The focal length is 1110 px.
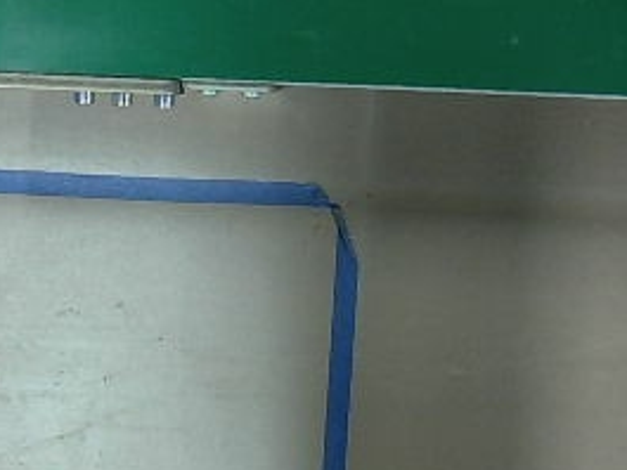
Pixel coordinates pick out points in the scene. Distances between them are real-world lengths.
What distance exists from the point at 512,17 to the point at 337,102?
0.091 metres

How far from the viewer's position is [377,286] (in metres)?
0.469

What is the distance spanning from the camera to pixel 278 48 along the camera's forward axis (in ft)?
1.263

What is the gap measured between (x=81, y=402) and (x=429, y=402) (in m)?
0.151

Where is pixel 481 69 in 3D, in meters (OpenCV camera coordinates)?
(0.059, -0.058, 0.390)

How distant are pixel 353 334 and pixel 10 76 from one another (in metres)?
0.181

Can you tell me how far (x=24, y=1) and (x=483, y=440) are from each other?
266 millimetres

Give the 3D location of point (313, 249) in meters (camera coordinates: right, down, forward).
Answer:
(0.000, 0.006, 0.464)

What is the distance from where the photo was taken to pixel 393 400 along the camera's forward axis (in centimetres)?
47.9

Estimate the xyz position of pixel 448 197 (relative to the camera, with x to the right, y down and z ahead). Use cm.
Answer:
(5.6, -1.6, 46.2)

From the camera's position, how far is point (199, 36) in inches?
15.08

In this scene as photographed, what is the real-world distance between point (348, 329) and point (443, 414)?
0.186 feet

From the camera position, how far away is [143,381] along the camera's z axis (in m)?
0.473

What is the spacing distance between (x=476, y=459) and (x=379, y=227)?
0.113 meters

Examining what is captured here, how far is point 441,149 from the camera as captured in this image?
18.04 inches

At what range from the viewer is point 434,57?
0.388 meters

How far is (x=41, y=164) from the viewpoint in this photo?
1.485 feet

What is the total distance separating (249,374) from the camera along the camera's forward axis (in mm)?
474
